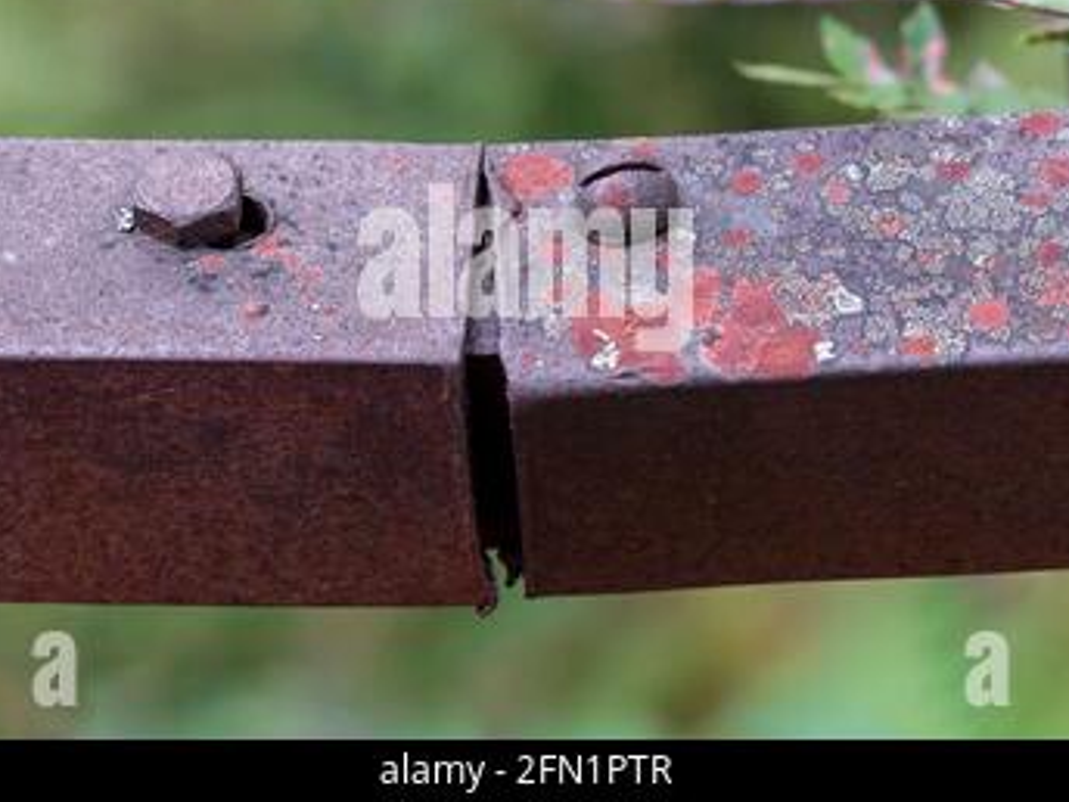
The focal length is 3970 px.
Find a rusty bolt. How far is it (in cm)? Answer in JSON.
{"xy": [191, 200], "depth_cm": 71.3}
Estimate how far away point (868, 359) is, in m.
0.681
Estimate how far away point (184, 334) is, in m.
0.689
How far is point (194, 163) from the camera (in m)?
0.723
